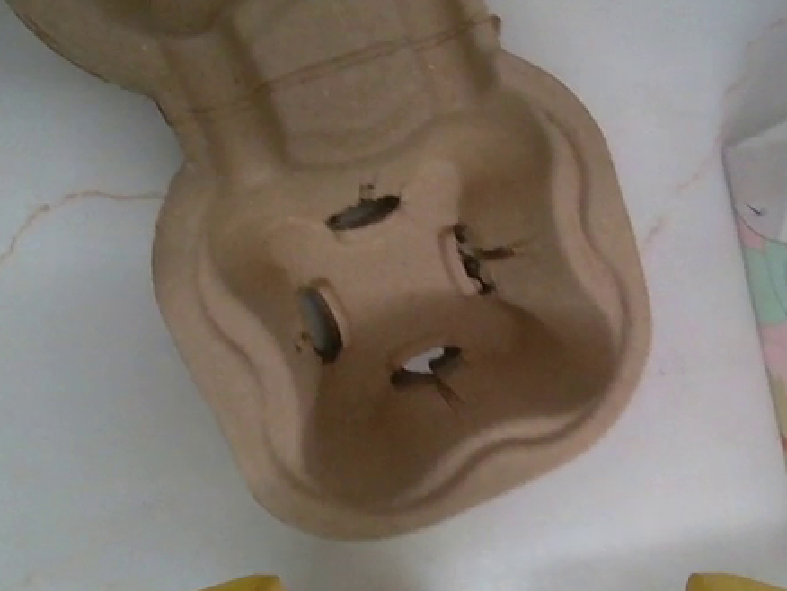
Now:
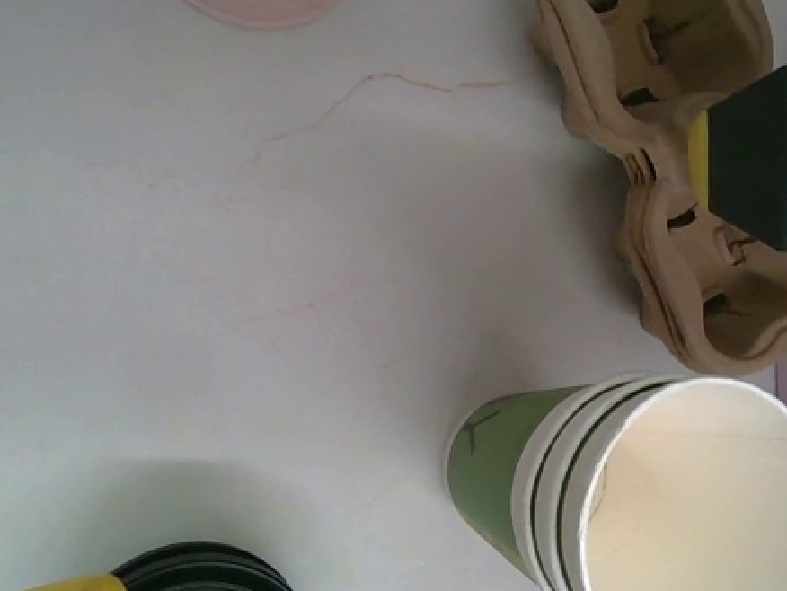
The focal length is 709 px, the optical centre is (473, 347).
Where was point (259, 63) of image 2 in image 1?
out of view
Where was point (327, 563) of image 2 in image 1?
out of view
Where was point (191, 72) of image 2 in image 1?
out of view
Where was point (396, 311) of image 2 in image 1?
[166, 557]
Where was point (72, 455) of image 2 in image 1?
out of view
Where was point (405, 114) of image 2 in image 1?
[118, 254]
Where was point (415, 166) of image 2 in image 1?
[154, 333]
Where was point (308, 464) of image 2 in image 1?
out of view
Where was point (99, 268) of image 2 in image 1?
out of view
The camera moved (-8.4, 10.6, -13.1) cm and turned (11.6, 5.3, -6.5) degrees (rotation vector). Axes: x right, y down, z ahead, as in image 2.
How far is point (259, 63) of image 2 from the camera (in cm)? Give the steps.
In image 1: out of view, so can't triangulate
Depth by eye ≈ 29.4 cm
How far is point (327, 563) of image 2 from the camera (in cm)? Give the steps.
In image 1: out of view, so can't triangulate
Depth by eye ≈ 30.0 cm
